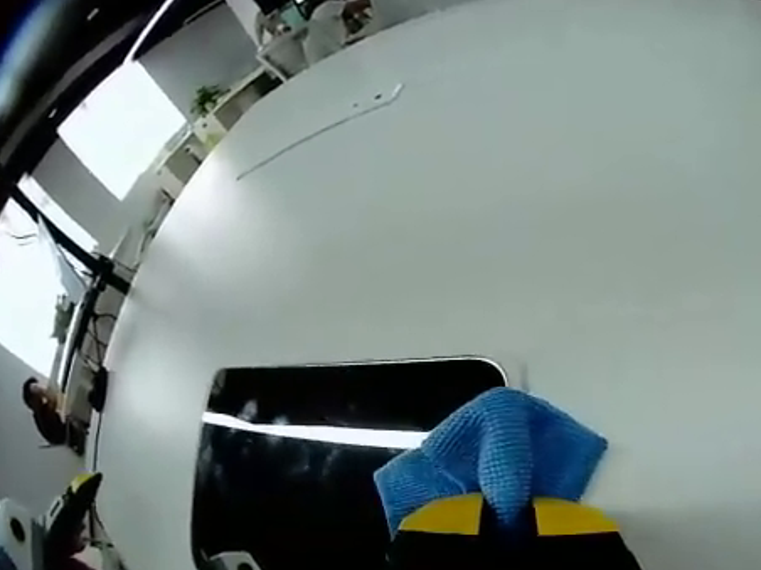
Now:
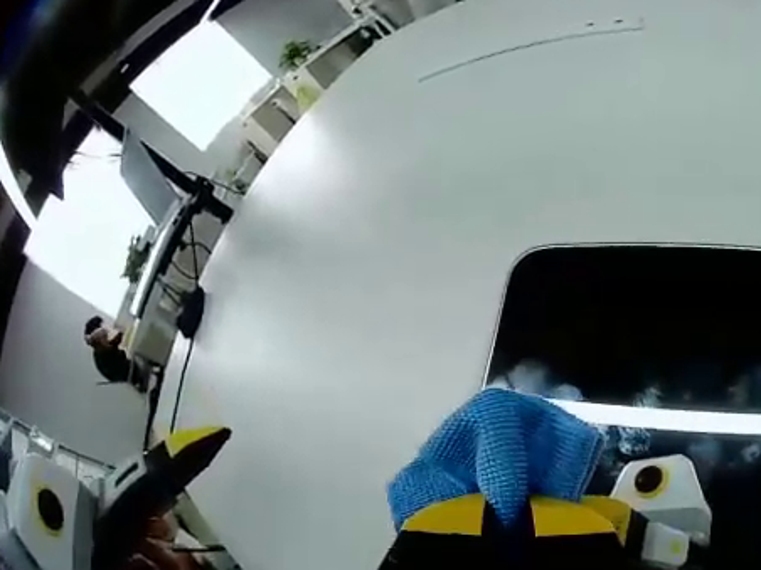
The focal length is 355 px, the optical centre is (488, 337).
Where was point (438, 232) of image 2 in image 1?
[198, 346]
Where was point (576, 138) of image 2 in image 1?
[272, 257]
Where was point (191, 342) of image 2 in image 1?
[100, 414]
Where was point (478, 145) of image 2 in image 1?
[231, 264]
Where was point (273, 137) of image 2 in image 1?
[186, 184]
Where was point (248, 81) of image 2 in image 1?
[164, 126]
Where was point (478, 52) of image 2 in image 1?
[278, 144]
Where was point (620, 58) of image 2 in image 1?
[349, 145]
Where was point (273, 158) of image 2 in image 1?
[154, 240]
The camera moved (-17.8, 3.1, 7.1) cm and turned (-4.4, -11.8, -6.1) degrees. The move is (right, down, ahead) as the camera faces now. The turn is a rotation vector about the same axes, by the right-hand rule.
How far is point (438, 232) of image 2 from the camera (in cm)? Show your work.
Same point in image 1: (198, 346)
Lens distortion: too large to triangulate
Depth by eye ≈ 22.4 cm
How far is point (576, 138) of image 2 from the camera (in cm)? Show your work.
Same point in image 1: (272, 257)
Lens distortion: too large to triangulate
Depth by eye ≈ 20.8 cm
